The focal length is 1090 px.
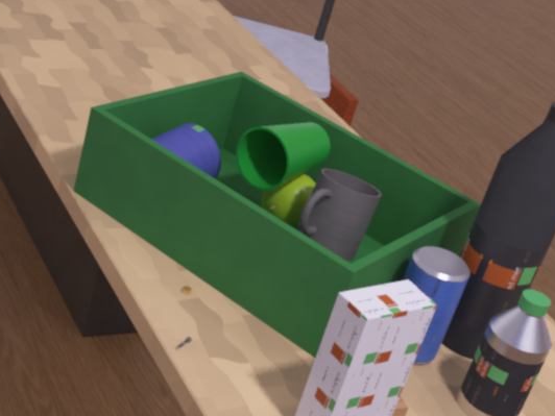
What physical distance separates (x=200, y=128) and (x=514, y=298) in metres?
0.446

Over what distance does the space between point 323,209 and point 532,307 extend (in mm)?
288

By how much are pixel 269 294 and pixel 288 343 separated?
0.190 feet

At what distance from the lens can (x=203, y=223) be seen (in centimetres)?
125.4

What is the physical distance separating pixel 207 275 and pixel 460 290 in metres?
0.290

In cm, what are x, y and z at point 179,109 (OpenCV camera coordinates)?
(-13.0, -13.1, 145.3)

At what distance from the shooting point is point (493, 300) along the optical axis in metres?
1.250

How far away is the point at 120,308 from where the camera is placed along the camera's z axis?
97.57 inches

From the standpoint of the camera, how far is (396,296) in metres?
1.036

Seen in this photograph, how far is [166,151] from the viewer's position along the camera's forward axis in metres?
1.269

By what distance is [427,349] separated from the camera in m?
1.235

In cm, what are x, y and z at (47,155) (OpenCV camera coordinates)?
(-30.7, -7.0, 144.5)

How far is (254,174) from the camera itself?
137.3 centimetres

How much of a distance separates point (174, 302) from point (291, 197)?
241 mm

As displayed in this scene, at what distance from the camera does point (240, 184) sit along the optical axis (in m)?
1.507

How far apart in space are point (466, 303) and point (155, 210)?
1.241 ft

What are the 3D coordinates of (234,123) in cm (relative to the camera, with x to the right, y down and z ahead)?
(-6.2, -12.2, 156.6)

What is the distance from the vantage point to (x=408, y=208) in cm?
142.8
